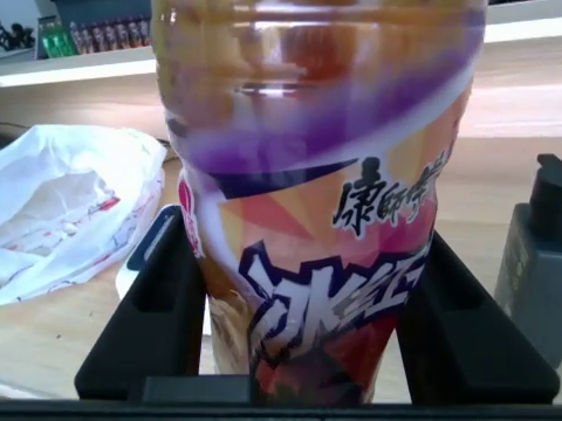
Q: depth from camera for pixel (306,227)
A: About 7.1 centimeters.
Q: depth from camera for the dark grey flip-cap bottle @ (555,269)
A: About 21.7 centimeters.
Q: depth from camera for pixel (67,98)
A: About 77.2 centimeters.
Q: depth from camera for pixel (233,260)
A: About 7.9 centimeters.
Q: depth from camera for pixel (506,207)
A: About 43.6 centimeters.
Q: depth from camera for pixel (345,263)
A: About 7.6 centimeters.
